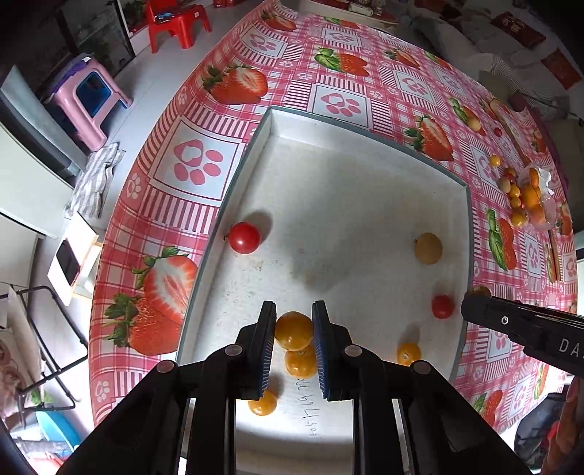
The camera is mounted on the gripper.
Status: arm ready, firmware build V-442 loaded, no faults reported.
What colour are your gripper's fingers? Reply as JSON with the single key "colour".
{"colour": "black"}
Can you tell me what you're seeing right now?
I see a few small round fruits or tomatoes in a pale tray on a table with a strawberry-patterned cloth, with my gripper reaching in over them.
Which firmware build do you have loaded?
Build V-442
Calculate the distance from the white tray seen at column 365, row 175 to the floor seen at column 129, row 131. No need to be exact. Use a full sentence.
The vector from the white tray seen at column 365, row 175 to the floor seen at column 129, row 131 has a length of 47 in.
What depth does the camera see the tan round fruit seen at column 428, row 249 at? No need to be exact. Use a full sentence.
The distance from the camera to the tan round fruit seen at column 428, row 249 is 6 in.
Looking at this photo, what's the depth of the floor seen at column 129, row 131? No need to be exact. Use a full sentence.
The estimated depth of the floor seen at column 129, row 131 from the camera is 31 in.
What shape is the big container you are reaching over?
It is rectangular.
